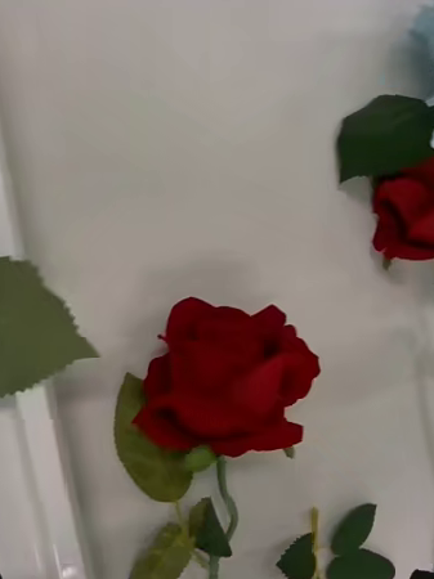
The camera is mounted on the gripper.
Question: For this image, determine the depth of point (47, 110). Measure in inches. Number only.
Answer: 10.5

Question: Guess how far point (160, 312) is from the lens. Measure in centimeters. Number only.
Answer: 28.5

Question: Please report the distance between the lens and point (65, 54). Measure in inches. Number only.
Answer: 10.7

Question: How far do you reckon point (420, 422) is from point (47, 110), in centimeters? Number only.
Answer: 31.2

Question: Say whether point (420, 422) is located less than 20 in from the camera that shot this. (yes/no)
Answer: Yes

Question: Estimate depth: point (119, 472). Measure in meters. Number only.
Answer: 0.271

